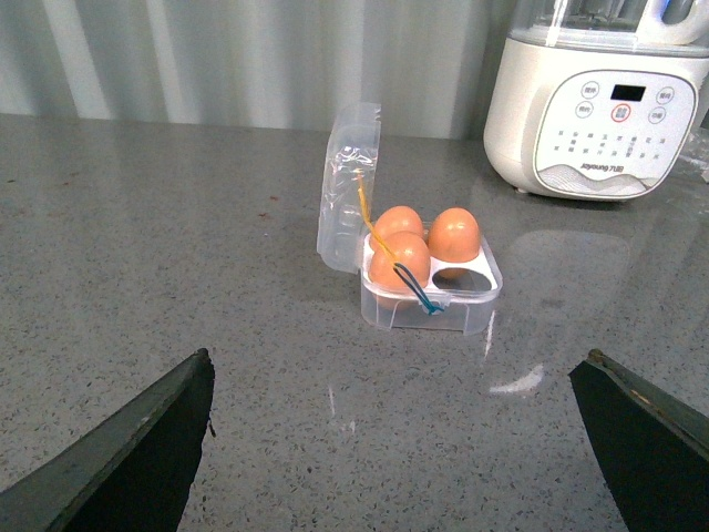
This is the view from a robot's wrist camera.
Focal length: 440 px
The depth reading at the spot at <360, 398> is 26.4 cm.
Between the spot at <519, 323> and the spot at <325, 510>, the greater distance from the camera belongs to the spot at <519, 323>.
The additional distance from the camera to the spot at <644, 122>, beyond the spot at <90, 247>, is 6.3 cm.
